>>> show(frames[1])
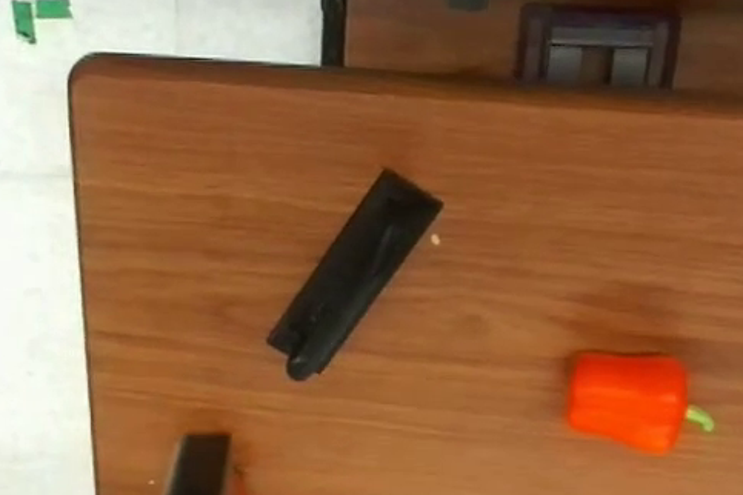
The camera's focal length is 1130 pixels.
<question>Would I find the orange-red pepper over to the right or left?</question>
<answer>Right.</answer>
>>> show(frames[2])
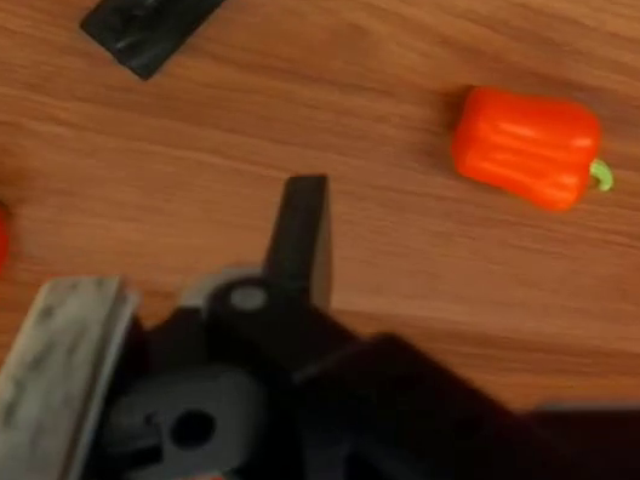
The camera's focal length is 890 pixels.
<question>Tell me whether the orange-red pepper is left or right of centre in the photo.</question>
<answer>Right.</answer>
